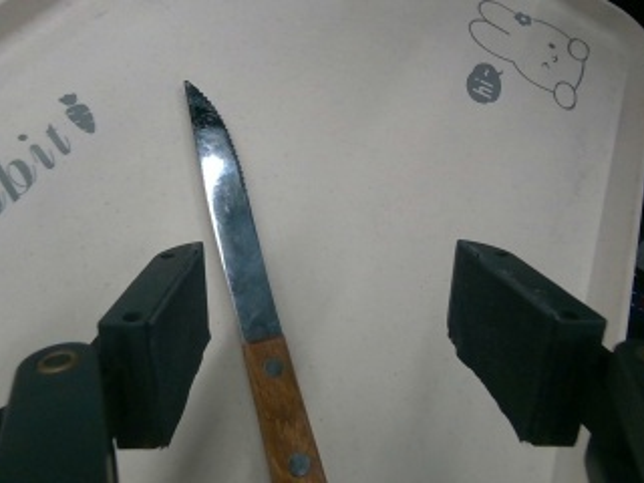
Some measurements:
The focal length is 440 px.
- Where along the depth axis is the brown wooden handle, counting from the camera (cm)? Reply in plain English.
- The brown wooden handle appears at a camera distance of 12.4 cm.
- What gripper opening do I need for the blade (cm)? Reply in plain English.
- The width of the blade is 1.4 cm.
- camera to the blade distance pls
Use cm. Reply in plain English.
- Measured from the camera, the blade is 15.6 cm away.
